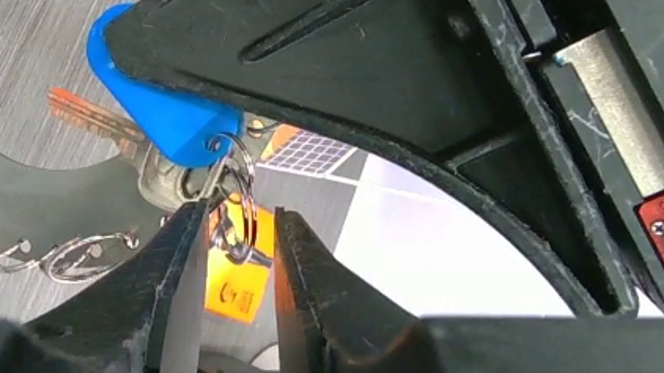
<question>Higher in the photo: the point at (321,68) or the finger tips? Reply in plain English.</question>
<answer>In the photo, the point at (321,68) appears higher than the finger tips.</answer>
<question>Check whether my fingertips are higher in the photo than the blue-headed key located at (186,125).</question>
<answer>No.</answer>
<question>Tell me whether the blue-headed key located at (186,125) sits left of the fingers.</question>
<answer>yes</answer>
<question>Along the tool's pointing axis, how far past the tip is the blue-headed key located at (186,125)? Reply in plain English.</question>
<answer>Only counting the approach direction, the blue-headed key located at (186,125) is forward of the fingertip plane by 0.018 meters.</answer>
